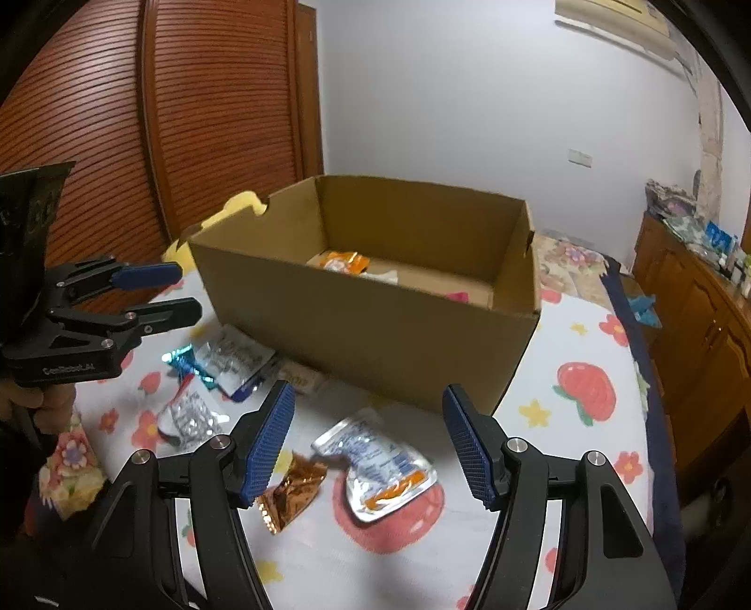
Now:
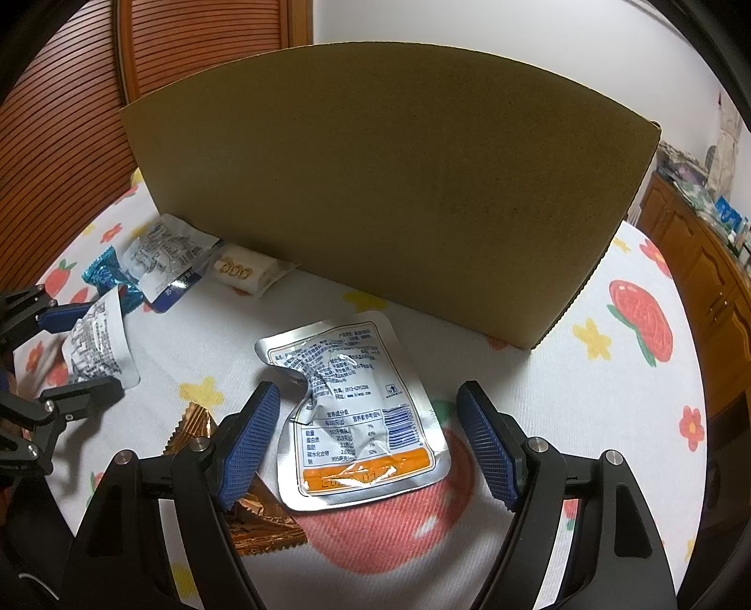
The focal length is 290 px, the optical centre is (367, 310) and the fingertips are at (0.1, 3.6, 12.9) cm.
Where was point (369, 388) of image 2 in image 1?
[380, 449]
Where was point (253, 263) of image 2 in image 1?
[306, 375]
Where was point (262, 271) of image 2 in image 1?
[313, 381]
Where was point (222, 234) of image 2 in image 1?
[276, 348]
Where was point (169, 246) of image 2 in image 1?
[239, 354]
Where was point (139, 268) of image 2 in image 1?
[214, 367]
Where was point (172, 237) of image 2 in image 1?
[239, 347]
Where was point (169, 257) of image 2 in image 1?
[240, 363]
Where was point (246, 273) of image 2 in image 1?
[303, 382]
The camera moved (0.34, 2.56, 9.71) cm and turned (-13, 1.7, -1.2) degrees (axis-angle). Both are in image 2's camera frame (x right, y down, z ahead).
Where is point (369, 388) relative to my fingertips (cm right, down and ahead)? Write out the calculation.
Same point in image 1: (380, 449)
Lens distortion: too large to triangulate
Depth ≈ 11.0 cm
Right of the camera = (x - centre x) * depth / focal length = (369 - 367) * 11.0 / 290 = 0.1 cm
Down from the camera = (y - centre y) * depth / focal length = (388 - 310) * 11.0 / 290 = 3.0 cm
From the fingertips = (right, down, depth) - fingertips = (0.1, 3.0, 11.0) - (0.1, 3.6, 12.9) = (0.0, -0.6, -1.9) cm
Between the fingers? maybe
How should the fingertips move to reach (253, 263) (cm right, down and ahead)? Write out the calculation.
Same point in image 1: (306, 375)
Lens distortion: too large to triangulate
Depth ≈ 15.1 cm
Right of the camera ≈ -6.4 cm
Down from the camera ≈ -2.6 cm
From the fingertips = (right, down, depth) - fingertips = (-6.4, -2.6, 15.1) - (0.1, 3.6, 12.9) = (-6.5, -6.2, 2.2) cm
Between the fingers? no
